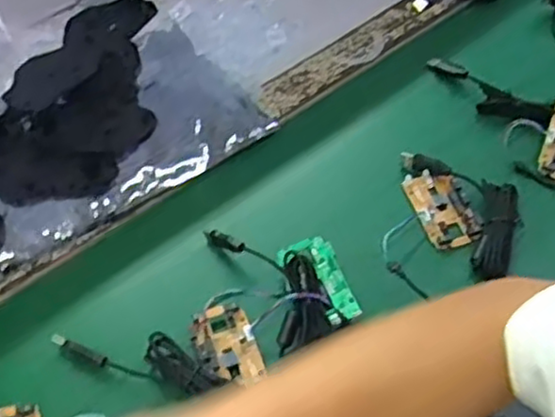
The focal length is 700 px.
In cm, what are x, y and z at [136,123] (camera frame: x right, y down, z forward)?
(-13.6, -8.0, 70.4)

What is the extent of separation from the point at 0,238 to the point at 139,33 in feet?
0.96

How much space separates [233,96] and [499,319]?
1.331ft

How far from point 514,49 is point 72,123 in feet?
1.57

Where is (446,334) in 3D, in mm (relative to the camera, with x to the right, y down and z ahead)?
(92, 69, 372)

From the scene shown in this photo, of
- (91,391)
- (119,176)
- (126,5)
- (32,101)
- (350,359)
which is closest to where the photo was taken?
(350,359)

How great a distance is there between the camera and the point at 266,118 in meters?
0.70

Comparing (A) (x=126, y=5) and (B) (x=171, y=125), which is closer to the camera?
(B) (x=171, y=125)

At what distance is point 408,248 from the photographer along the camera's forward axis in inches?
23.35

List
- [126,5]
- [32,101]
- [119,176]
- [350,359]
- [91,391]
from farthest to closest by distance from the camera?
[126,5] → [32,101] → [119,176] → [91,391] → [350,359]

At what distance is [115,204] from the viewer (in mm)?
630

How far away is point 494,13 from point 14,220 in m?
0.57

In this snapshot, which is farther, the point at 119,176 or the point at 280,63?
the point at 280,63

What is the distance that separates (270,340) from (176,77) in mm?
325

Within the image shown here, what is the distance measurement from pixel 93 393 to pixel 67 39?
1.396 feet

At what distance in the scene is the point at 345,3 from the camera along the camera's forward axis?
2.692 feet

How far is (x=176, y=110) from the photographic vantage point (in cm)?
70.7

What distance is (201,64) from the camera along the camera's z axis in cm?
74.9

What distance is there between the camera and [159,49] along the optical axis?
2.528 ft

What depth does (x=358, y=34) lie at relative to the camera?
78.4 centimetres

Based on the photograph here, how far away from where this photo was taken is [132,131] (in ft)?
2.29

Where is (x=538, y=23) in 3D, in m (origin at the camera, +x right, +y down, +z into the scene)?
(0.289, -0.202, 0.794)
